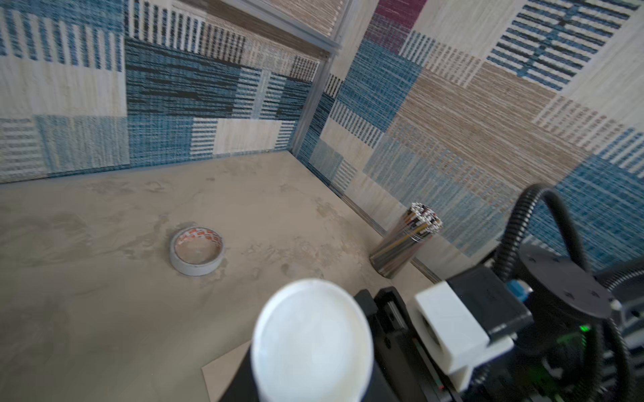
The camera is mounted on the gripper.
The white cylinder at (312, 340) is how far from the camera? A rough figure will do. 6 centimeters
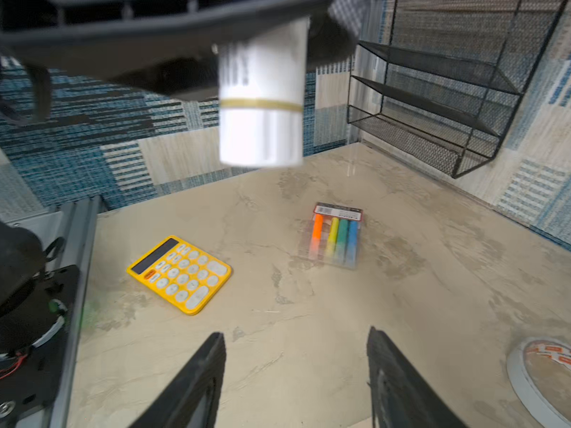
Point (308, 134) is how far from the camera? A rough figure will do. 74 centimeters
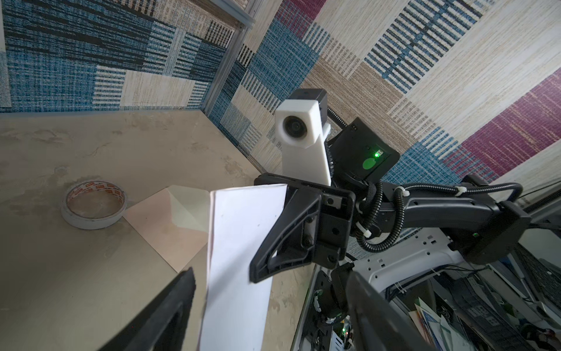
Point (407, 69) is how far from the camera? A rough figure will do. 57 centimeters
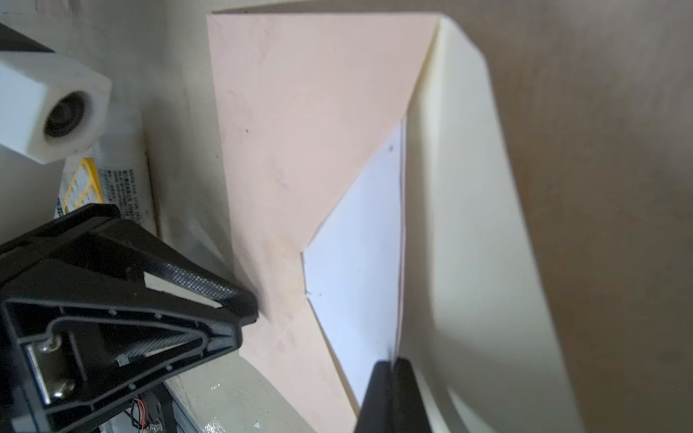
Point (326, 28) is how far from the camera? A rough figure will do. 9 centimeters
